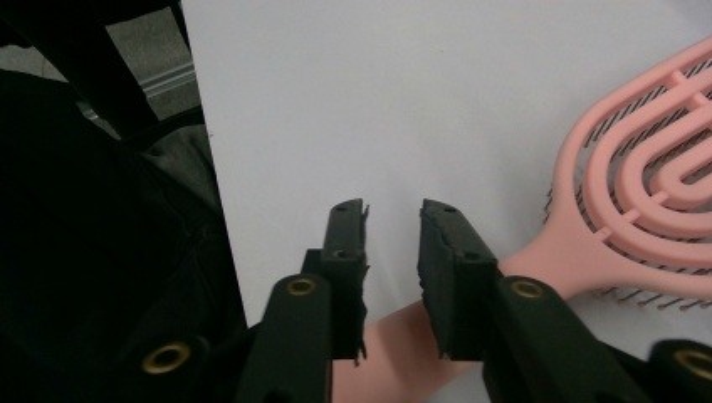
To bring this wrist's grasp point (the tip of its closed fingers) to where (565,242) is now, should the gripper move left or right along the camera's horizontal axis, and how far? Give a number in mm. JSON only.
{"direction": "right", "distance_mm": 58}

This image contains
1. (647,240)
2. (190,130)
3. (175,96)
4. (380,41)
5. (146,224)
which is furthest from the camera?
(175,96)

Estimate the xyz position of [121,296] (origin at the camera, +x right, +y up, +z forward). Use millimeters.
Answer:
(-131, -53, 204)

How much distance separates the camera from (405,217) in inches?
6.15

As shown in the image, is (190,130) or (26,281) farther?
(190,130)

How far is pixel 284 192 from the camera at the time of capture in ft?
0.56

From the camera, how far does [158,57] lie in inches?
47.72

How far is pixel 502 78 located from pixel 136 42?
57.82 inches

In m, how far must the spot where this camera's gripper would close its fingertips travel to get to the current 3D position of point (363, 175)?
0.06

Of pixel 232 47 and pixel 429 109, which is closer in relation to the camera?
pixel 429 109

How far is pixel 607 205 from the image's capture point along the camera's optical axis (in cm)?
11.4

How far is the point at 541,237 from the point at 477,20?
0.429 ft

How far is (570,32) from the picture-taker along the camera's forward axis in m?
0.18

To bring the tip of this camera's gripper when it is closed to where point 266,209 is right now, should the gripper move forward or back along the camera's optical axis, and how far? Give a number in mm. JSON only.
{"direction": "forward", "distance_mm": 58}

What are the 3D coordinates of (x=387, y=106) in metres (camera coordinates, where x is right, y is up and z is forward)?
(0.016, 0.047, 0.181)

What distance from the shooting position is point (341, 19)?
21.2 cm

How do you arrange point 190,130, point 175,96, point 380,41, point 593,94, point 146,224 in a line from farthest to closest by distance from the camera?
point 175,96 → point 190,130 → point 146,224 → point 380,41 → point 593,94

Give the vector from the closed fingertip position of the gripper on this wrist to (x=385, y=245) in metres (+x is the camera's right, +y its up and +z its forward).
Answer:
(0.004, -0.012, 0.041)

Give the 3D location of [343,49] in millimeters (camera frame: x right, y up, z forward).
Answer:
(-7, 84, 202)

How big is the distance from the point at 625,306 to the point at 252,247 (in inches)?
5.77

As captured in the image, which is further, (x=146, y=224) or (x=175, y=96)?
(x=175, y=96)

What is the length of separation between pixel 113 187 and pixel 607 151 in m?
0.26

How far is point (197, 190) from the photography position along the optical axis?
26.6cm

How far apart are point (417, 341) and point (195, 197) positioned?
0.21 m

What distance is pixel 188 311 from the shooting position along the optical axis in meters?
0.21

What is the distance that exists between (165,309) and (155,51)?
1303mm

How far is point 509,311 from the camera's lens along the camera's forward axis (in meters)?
0.06
